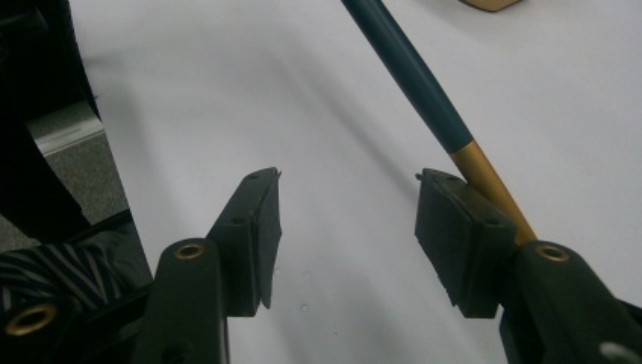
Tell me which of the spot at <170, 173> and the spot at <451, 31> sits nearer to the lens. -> spot at <170, 173>
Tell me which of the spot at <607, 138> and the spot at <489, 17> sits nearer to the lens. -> spot at <607, 138>
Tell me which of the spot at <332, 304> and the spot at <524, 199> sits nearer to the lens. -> spot at <332, 304>
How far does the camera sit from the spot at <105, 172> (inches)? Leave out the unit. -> 36.2
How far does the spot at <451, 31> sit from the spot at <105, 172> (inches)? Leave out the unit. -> 38.2
